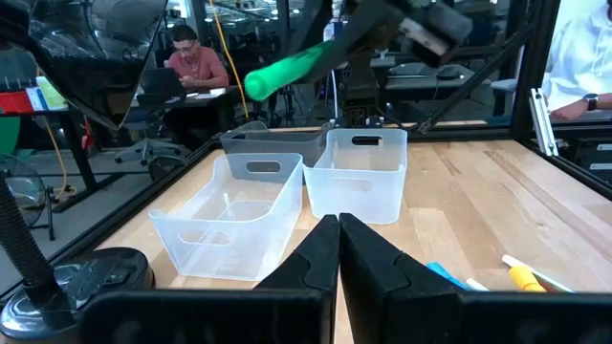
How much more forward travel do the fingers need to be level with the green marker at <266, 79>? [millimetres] 114 mm
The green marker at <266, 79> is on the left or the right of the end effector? left
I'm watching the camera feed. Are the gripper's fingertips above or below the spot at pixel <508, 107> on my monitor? below
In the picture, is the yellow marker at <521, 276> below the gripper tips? yes
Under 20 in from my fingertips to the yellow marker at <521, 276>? yes
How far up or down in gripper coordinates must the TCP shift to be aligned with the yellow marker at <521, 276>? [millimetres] 134 mm down
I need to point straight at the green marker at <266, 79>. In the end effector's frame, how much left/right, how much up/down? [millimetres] 38 mm left; 45 mm up
